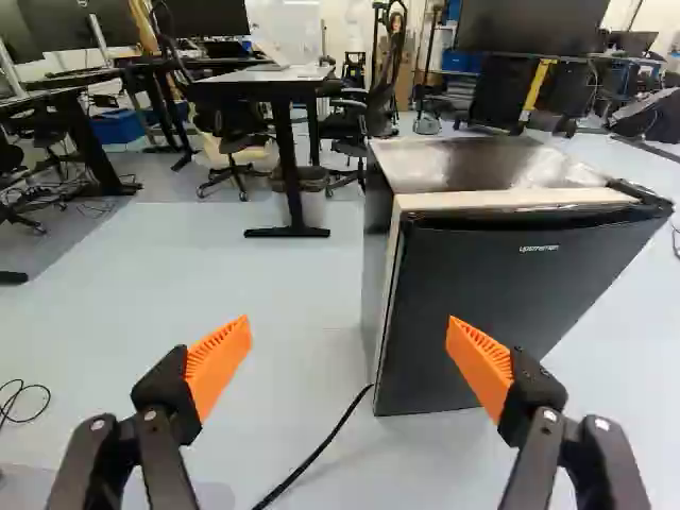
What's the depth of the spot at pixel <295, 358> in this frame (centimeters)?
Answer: ~103.2cm.
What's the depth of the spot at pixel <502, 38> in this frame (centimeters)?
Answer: ~288.8cm.
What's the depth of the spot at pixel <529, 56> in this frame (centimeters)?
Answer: ~285.1cm.
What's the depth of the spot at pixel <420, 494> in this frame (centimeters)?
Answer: ~72.1cm.
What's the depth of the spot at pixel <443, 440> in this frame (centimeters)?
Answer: ~82.2cm.
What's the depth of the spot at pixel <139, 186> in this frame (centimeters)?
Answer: ~225.8cm.
